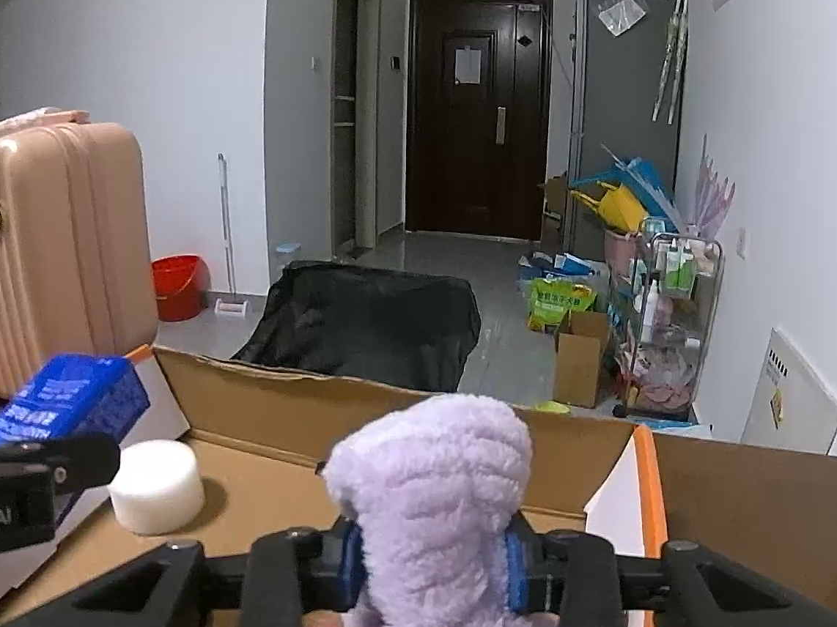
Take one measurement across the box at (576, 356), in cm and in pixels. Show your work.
True size ≈ 17.0 cm
Edges: (556, 353), (602, 361)
Size in pixels = √((602 - 556)² + (361 - 353)²) = 47 px
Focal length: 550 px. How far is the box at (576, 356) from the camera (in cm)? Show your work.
Distance from the camera = focal length · true size / size in pixels = 550 · 17.0 / 47 = 198.9 cm
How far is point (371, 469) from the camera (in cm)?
10.2
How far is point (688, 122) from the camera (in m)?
2.14
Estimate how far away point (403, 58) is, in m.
3.96
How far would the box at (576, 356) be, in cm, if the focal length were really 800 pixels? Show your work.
Distance from the camera = focal length · true size / size in pixels = 800 · 17.0 / 47 = 289.4 cm
